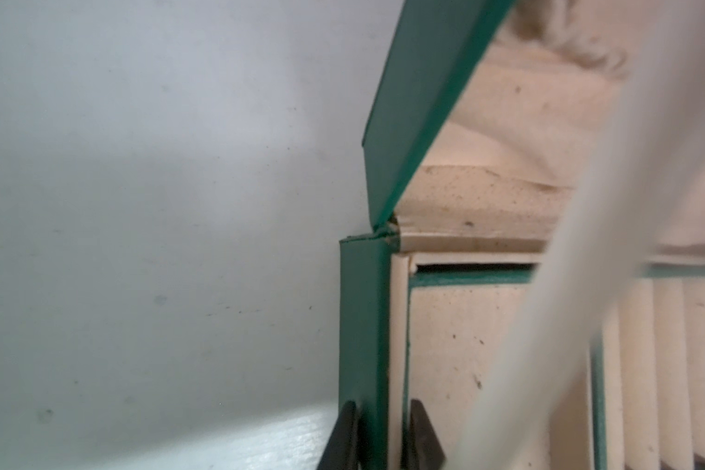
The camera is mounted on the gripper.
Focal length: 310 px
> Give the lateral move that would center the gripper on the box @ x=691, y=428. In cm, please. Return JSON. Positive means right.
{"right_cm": 13.3}
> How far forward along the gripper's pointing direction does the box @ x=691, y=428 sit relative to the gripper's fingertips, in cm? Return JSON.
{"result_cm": 2.3}
